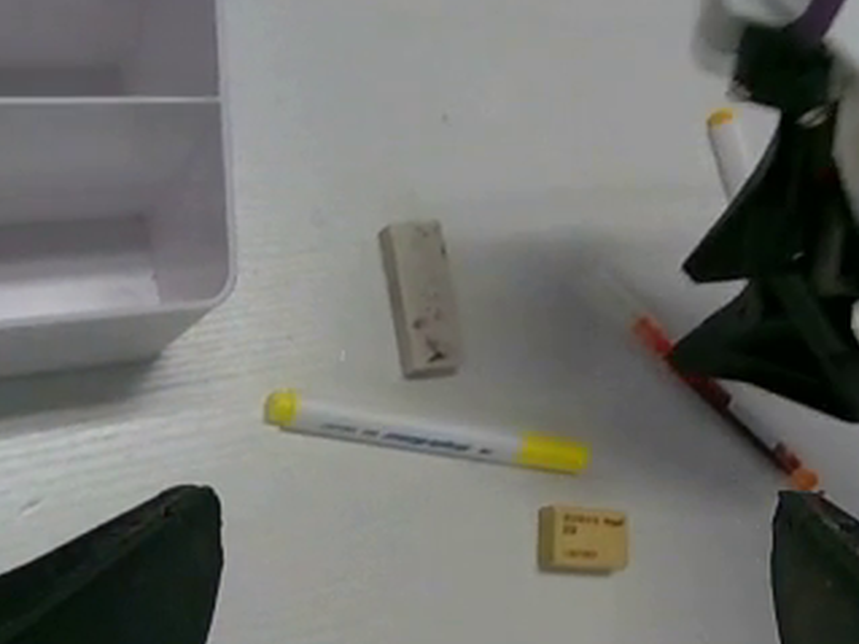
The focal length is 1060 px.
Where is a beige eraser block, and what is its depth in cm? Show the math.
Pixel: (577, 537)
Opposite edges: (539, 540), (626, 540)
Span in pixels = 626 − 539 = 87 px
True span ≈ 3.4 cm
Distance from the camera = focal length × true span / span in pixels = 1060 × 3.4 / 87 = 41.4 cm
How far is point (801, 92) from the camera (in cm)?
25.6
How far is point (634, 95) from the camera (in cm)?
46.3
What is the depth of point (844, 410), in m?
0.357
